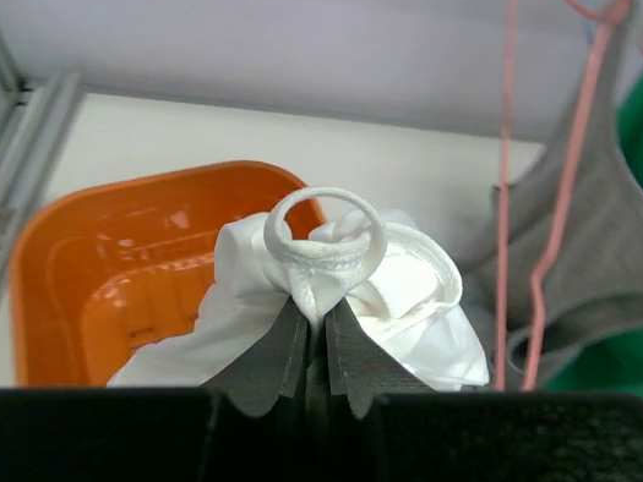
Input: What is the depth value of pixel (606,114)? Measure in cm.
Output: 40.1 centimeters
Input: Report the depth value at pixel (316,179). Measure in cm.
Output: 71.0 centimeters
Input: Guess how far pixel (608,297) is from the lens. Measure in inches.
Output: 15.9 inches
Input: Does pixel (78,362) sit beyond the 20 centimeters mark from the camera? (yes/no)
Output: yes
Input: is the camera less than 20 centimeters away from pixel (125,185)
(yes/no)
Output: no
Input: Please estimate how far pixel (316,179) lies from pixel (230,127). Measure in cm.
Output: 15.9 centimeters
